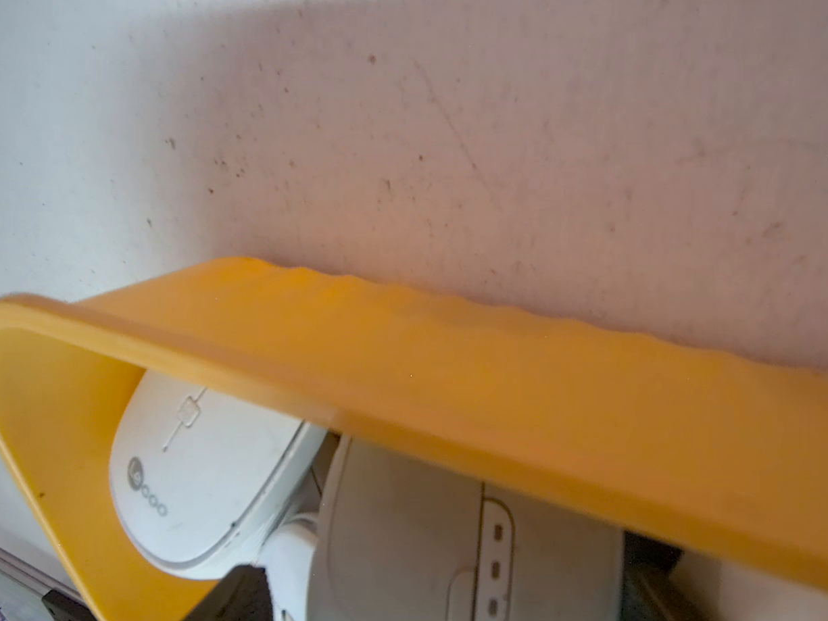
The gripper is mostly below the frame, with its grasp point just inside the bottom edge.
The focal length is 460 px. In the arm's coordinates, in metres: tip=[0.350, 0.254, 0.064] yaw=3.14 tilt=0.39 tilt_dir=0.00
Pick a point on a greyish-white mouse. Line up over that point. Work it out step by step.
Greyish-white mouse: pixel (457, 605)
Spot straight below the gripper: (463, 594)
Gap right in the image ≈ 0.002 m
Gap up in the image ≈ 0.008 m, ignoring height (the point only appears below the landing spot because of the viewpoint)
Image right, in the arm's axes = (cos(yaw), sin(yaw)) = (cos(3.14), sin(3.14)) = (-1.000, 0.002)
Image up, in the arm's axes = (-sin(yaw), cos(yaw)) = (-0.002, -1.000)
Move = gap right · image right + gap up · image up = 0.002 · (-1.000, 0.002) + 0.008 · (-0.002, -1.000) = (-0.002, -0.008) m
Target = tip + move = (0.350, 0.254) + (-0.002, -0.008) = (0.348, 0.246) m
Length of the move = √((-0.002)² + (-0.008)²) = 0.008 m
Lined up before moving (within 0.02 m)? 0.008 < 0.02, so yes
